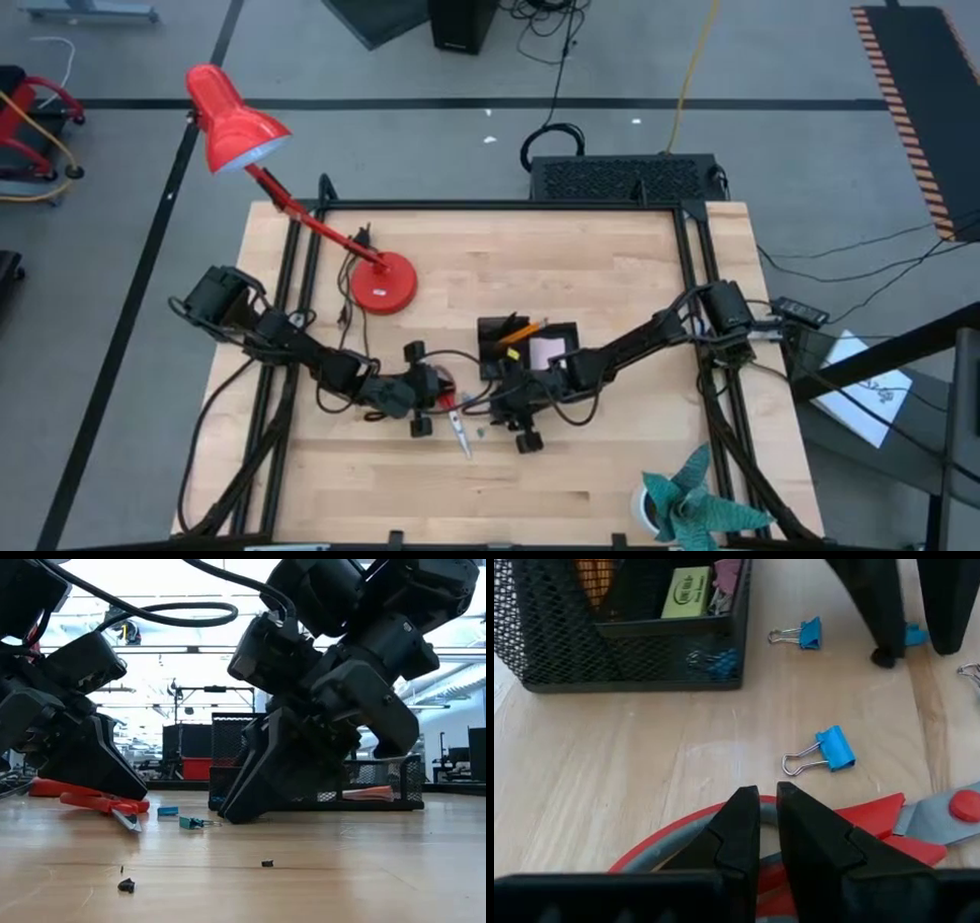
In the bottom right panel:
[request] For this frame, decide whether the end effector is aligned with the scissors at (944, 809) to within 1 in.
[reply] no
